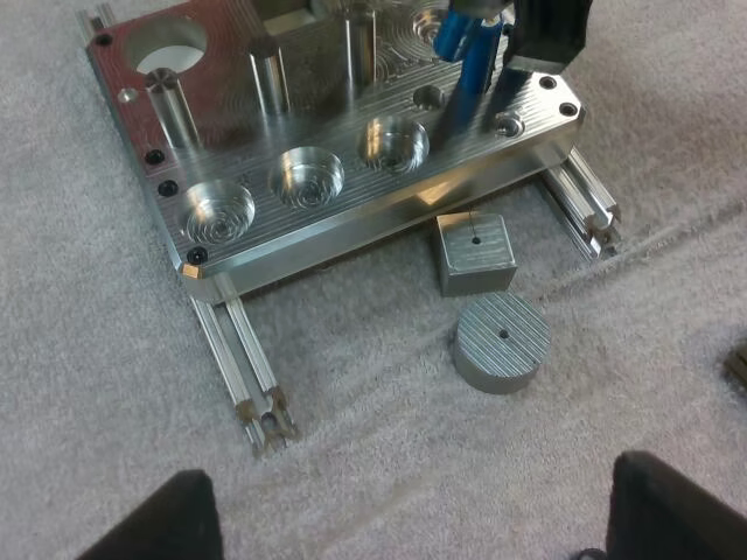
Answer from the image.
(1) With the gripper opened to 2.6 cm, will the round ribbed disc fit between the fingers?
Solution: No
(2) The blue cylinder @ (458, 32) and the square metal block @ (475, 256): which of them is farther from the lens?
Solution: The square metal block is further.
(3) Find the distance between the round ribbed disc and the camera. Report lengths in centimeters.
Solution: Maybe 37.5 cm.
